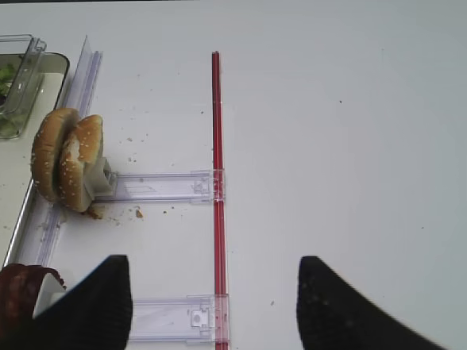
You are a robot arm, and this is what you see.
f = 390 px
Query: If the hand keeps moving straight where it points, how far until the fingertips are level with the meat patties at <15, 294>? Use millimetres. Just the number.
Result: 129
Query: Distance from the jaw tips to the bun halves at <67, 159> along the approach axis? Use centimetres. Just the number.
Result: 21.5
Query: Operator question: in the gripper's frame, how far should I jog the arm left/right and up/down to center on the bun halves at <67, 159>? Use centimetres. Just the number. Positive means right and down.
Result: -12.4, 3.2
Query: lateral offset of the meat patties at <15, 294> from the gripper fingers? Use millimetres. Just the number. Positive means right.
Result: -140
